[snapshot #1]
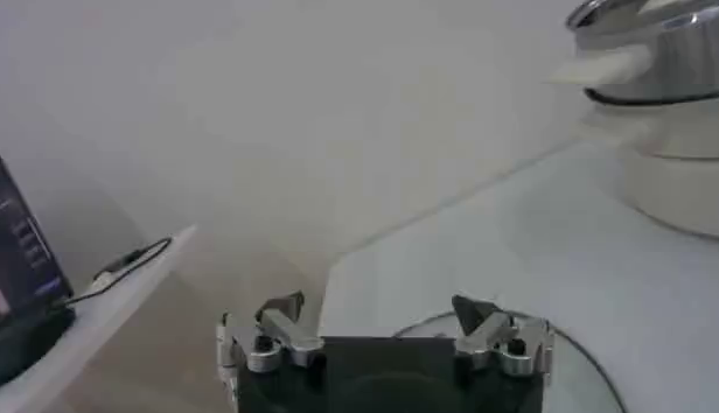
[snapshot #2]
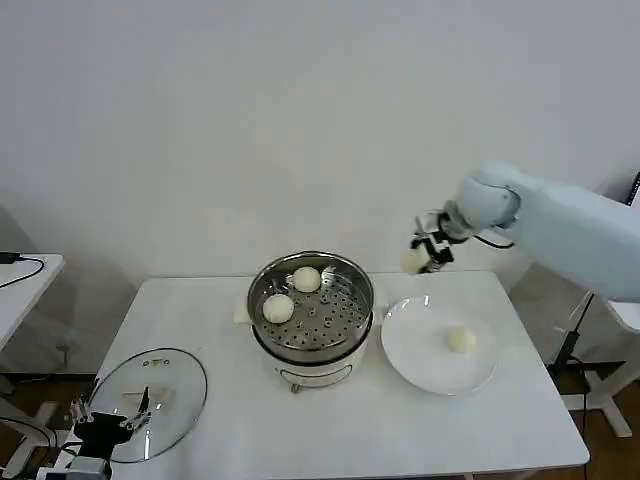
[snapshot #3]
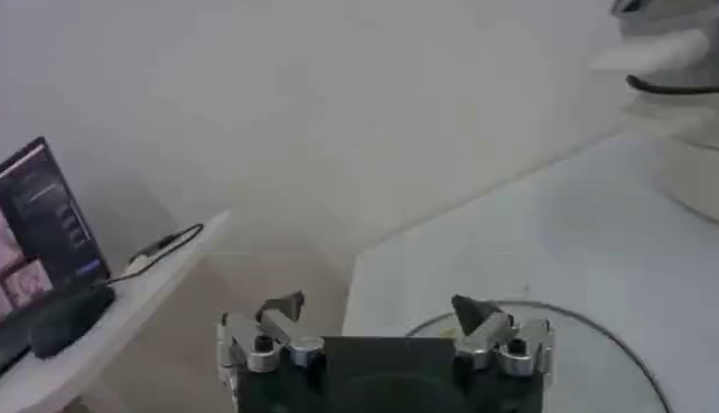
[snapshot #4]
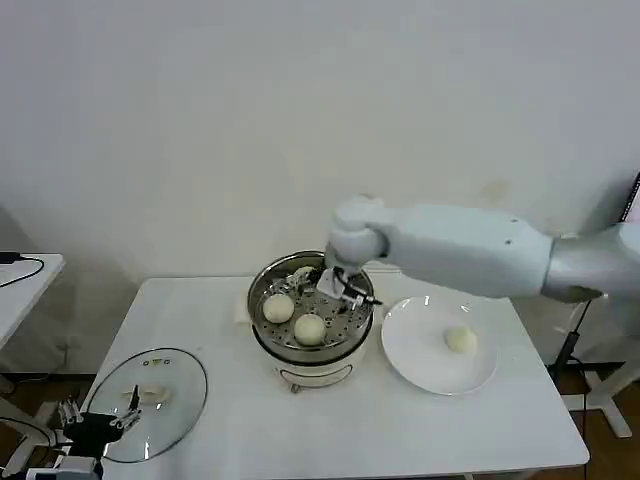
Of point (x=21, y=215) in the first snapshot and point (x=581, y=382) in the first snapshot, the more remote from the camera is point (x=21, y=215) in the first snapshot.
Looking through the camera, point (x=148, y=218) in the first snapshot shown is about 75 cm away.
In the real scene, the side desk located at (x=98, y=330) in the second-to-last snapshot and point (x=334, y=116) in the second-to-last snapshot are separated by 45 cm, point to point.
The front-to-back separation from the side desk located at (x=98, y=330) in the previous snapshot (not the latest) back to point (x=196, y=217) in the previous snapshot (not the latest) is 37 cm.
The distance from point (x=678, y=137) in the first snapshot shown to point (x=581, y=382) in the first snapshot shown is 22 cm.
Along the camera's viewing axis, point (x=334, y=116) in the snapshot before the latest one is 66 cm out.
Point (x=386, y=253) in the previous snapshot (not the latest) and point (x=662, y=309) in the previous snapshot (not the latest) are 42 cm apart.
